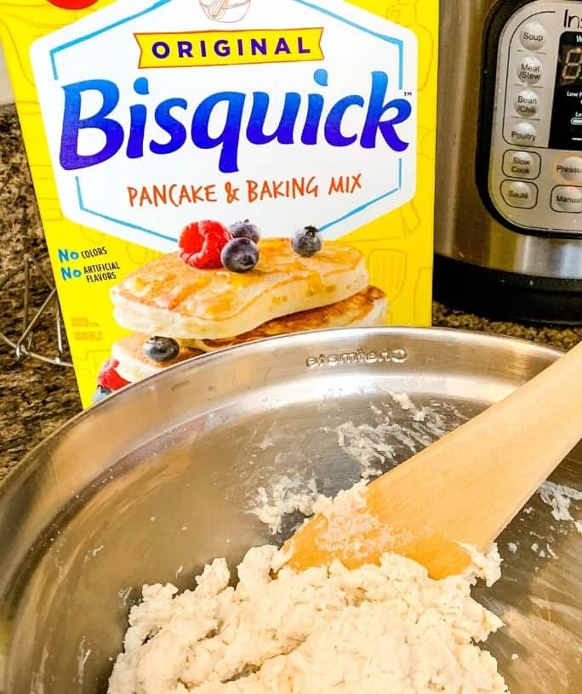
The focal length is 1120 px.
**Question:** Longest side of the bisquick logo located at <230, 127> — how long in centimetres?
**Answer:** 15.3

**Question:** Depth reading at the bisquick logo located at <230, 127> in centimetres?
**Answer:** 49.6

